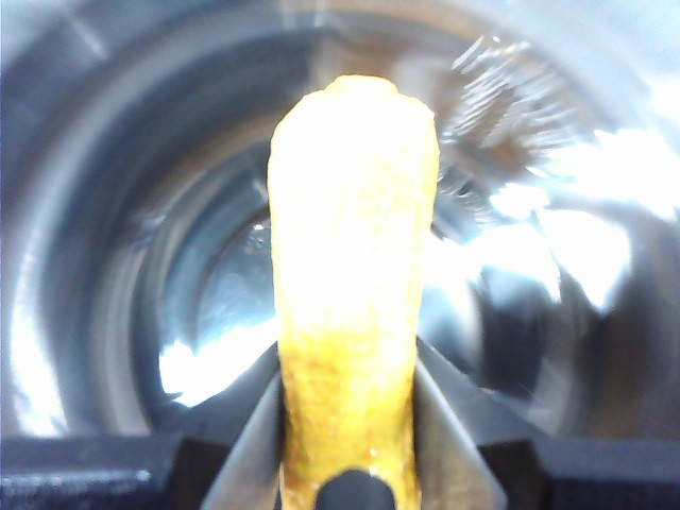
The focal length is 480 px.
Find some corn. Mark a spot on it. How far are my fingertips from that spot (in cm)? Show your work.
Where the fingertips would meet: at (348, 346), depth ~ 13.4 cm
Corn: at (351, 267), depth ~ 8.7 cm
Ahead = object depth - fingertip depth = 8.7 - 13.4 = -4.7 cm
Right of the fingertips ~ 0.1 cm
Down from the fingertips ~ -2.3 cm
Total distance = sqrt(ahead**2 + right**2 + down**2) = sqrt((-4.7)**2 + 0.1**2 + (-2.3)**2) = 5.2 cm
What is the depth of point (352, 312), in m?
0.089
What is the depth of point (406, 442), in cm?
10.1
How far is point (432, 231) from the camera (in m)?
0.228
